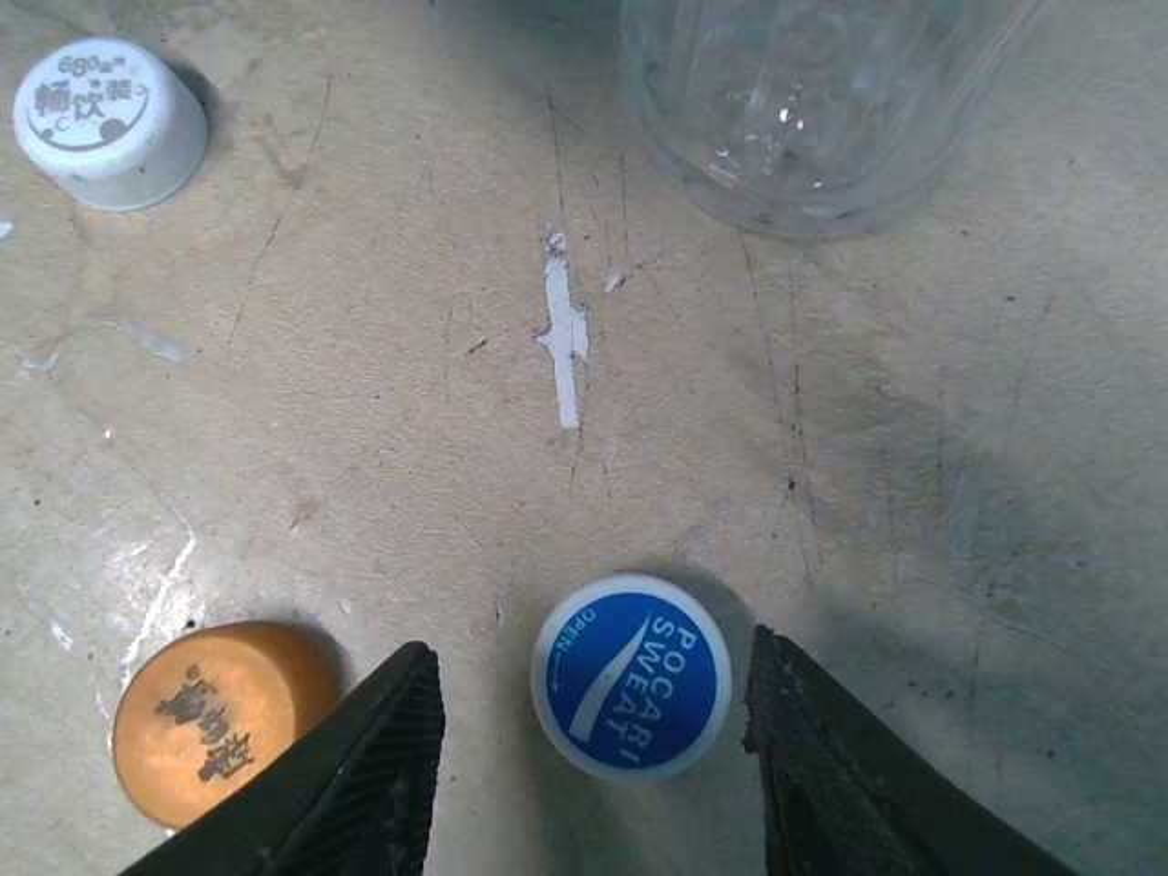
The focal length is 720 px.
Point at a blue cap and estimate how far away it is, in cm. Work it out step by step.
Pixel: (630, 676)
Endpoints: (632, 577), (632, 776)
Span in pixels = 776 − 577 = 199 px
Actual span ≈ 2.8 cm
Distance from the camera = focal length × actual span ÷ span in pixels = 720 × 2.8 ÷ 199 = 10.1 cm
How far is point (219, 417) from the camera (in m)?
0.126
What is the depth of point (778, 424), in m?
0.125
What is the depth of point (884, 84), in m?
0.140
